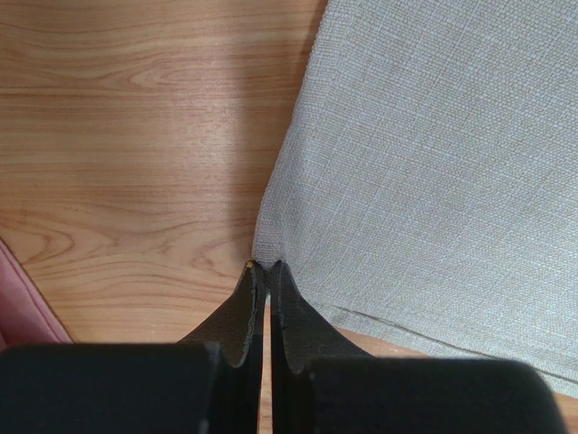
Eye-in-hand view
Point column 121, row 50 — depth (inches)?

4.6 inches

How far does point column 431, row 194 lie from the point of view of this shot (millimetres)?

139 millimetres

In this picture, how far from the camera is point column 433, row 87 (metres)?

0.122 metres

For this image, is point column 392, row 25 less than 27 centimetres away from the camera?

yes

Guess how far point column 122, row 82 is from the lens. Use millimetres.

122 millimetres

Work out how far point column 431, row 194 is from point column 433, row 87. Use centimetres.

3.7 centimetres

